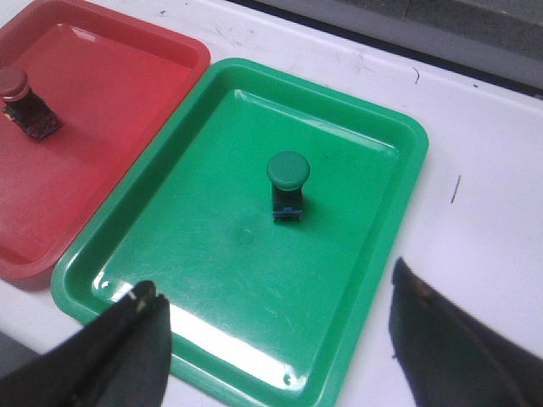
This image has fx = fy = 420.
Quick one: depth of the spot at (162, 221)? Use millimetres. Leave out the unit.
421

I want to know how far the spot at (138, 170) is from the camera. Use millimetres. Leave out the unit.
417

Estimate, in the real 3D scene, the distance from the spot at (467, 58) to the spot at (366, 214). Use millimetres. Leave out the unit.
251

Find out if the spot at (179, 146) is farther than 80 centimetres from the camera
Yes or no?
No.

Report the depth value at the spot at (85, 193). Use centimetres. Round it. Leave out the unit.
43

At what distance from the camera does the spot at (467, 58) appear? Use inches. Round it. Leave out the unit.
20

